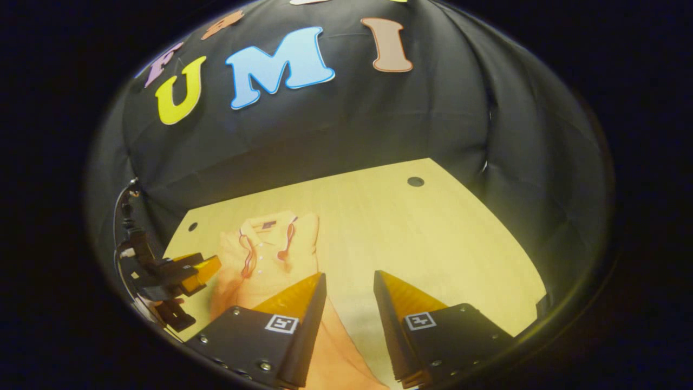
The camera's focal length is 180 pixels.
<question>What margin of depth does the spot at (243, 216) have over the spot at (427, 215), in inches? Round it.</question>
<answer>5 inches</answer>
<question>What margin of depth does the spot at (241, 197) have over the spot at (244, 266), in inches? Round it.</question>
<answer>12 inches</answer>
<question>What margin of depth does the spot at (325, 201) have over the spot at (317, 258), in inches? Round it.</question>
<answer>7 inches</answer>
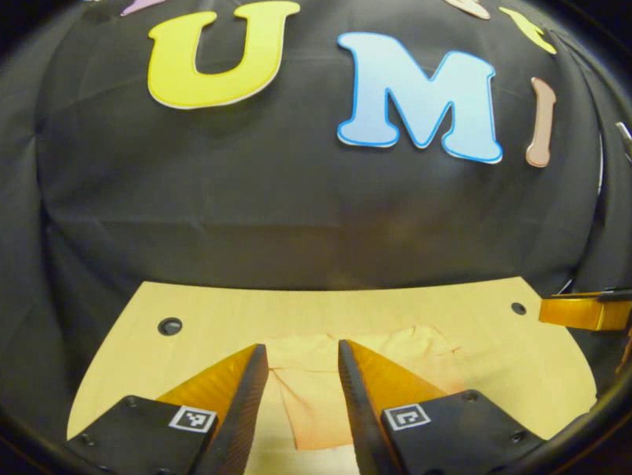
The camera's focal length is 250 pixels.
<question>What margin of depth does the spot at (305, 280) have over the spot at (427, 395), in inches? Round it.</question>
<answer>20 inches</answer>
